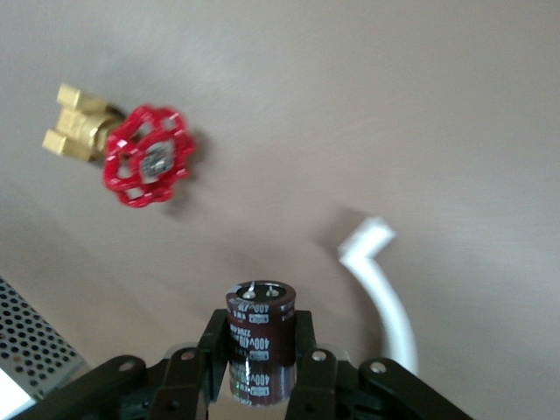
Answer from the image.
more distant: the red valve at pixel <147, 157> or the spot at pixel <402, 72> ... The spot at pixel <402, 72>
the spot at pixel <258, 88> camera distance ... 18.4 cm
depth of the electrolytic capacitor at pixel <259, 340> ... 13.5 cm
